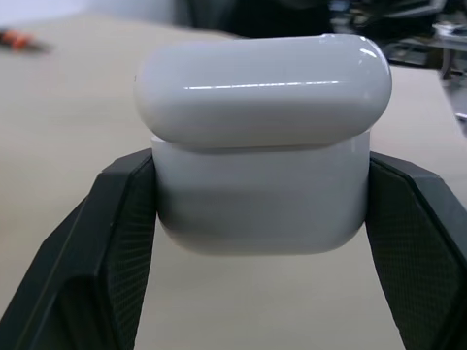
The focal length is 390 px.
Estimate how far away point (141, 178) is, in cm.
8.1
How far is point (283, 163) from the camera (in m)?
0.083
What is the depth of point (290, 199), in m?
0.085
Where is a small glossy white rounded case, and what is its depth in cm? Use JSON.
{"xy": [262, 143], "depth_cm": 7.9}
